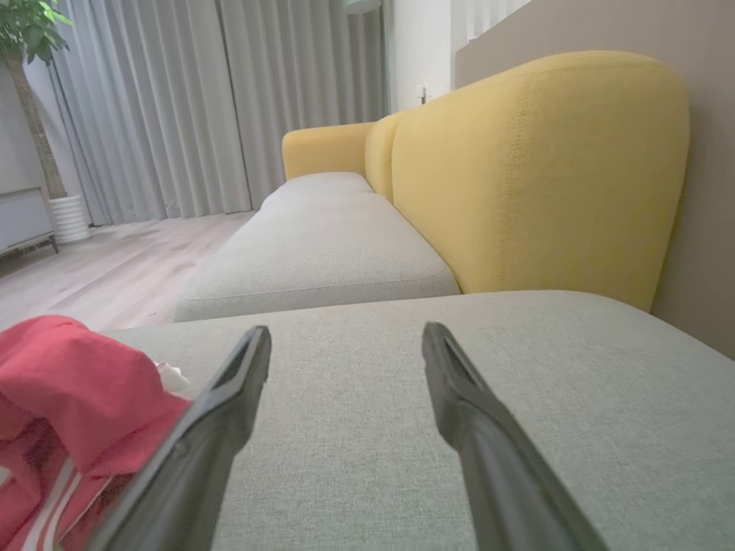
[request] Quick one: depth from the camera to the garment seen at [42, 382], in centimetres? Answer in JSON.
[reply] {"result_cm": 17.0}
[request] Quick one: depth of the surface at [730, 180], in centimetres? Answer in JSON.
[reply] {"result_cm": 57.2}
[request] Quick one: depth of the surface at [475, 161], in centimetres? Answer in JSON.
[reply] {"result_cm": 69.2}
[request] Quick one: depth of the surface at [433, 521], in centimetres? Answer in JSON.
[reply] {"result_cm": 20.7}
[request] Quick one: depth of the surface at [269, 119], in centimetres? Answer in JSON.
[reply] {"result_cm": 365.4}
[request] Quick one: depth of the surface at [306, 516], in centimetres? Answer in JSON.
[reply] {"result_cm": 20.9}
